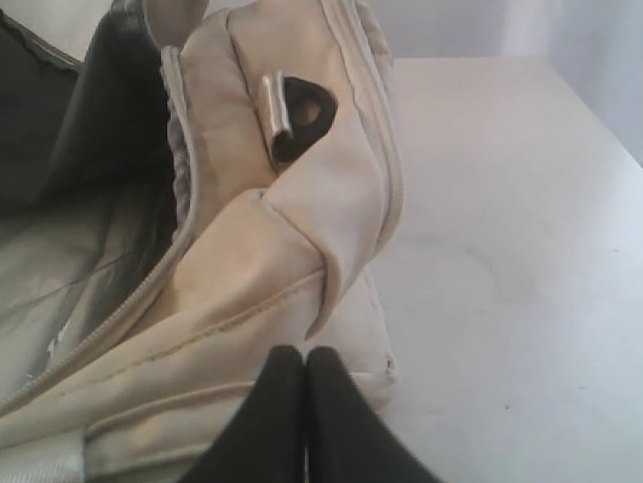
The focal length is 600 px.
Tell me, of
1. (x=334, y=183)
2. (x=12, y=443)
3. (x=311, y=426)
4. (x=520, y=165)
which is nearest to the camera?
(x=311, y=426)

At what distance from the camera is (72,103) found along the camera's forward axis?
286mm

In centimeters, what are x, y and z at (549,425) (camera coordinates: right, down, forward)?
(10.8, 8.8, 29.2)

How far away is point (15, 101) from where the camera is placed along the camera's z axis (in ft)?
1.409

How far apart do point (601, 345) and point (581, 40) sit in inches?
21.54

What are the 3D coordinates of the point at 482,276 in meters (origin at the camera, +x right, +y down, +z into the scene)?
(0.102, 0.022, 0.383)

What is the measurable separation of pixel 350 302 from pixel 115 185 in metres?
0.156

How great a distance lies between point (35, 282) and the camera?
0.295 metres

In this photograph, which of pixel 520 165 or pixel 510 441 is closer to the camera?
pixel 510 441

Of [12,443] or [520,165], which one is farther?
[520,165]

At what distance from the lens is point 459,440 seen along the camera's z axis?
285 millimetres

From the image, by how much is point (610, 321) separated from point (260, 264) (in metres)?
0.258

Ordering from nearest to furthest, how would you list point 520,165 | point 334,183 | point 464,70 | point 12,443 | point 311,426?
1. point 311,426
2. point 12,443
3. point 334,183
4. point 520,165
5. point 464,70

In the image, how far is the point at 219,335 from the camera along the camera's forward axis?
0.158 m

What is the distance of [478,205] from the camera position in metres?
0.448

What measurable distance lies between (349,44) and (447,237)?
196mm

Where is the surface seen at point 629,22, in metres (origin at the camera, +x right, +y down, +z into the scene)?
(0.371, -0.266, 0.742)

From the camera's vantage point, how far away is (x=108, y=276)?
0.302 metres

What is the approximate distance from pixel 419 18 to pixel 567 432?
0.577 metres

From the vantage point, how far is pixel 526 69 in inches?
26.30

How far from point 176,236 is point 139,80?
120 mm

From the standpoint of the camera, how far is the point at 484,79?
64.9 centimetres

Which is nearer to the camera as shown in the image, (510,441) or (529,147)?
(510,441)
